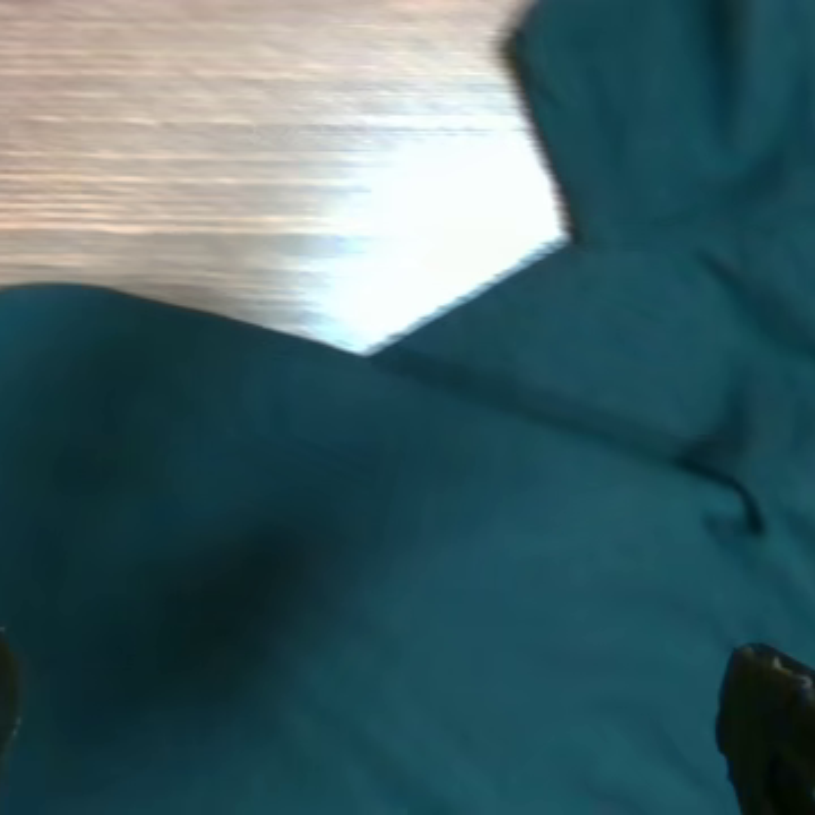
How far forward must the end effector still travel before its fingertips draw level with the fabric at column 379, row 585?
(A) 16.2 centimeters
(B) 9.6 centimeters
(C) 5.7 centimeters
(A) 16.2 centimeters
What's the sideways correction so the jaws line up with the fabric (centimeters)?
Right by 0.3 centimeters.
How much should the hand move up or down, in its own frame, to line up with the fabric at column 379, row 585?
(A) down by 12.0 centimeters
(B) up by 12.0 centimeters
(A) down by 12.0 centimeters
